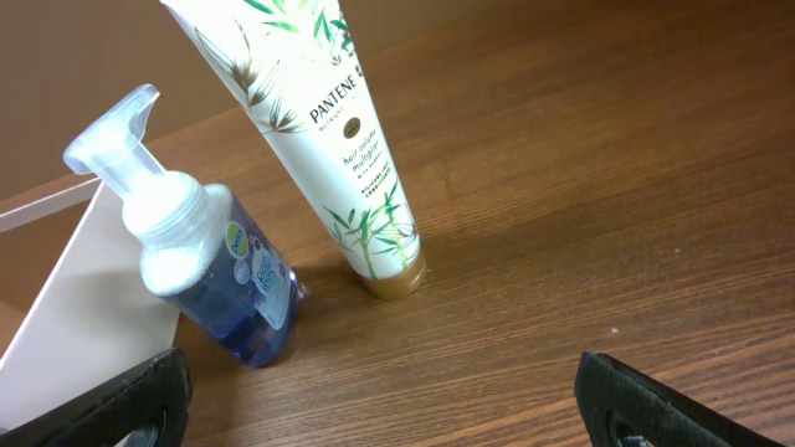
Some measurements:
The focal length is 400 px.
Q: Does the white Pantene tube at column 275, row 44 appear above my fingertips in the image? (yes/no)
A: yes
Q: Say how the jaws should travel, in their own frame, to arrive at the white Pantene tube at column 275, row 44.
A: left 4.5 cm, up 6.9 cm, forward 9.3 cm
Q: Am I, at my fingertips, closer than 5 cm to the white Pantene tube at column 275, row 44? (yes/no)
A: no
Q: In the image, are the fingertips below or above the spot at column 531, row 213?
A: below
